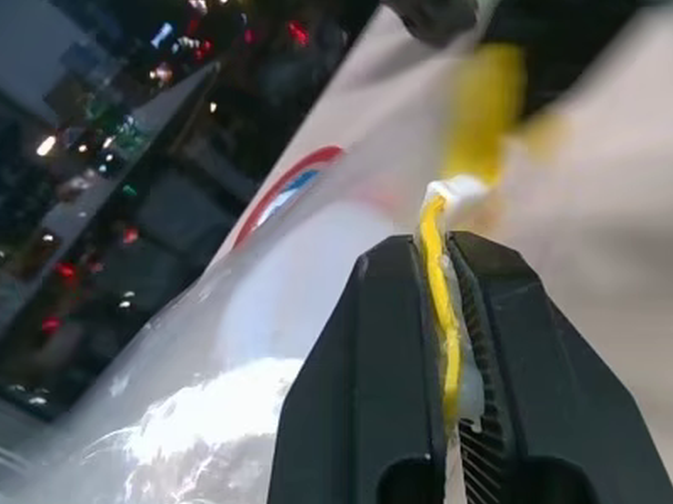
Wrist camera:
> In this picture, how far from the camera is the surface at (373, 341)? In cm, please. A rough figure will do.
The depth is 7 cm.
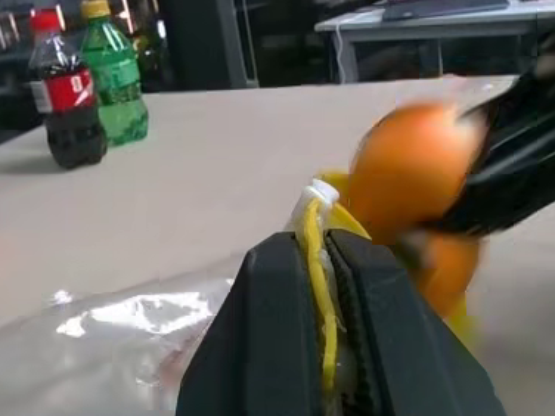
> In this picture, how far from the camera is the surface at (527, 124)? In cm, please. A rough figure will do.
The depth is 16 cm.
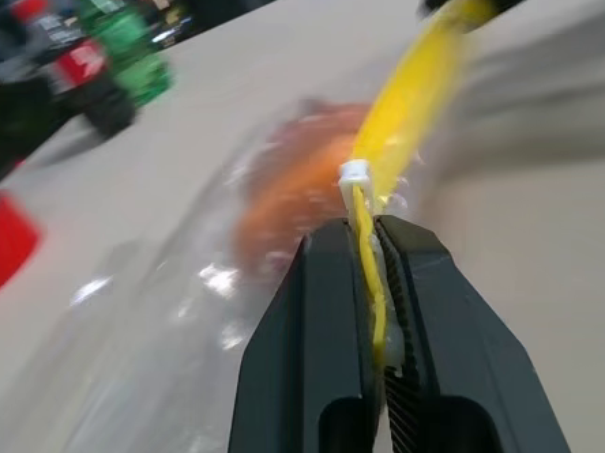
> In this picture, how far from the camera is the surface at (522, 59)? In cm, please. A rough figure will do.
The depth is 27 cm.
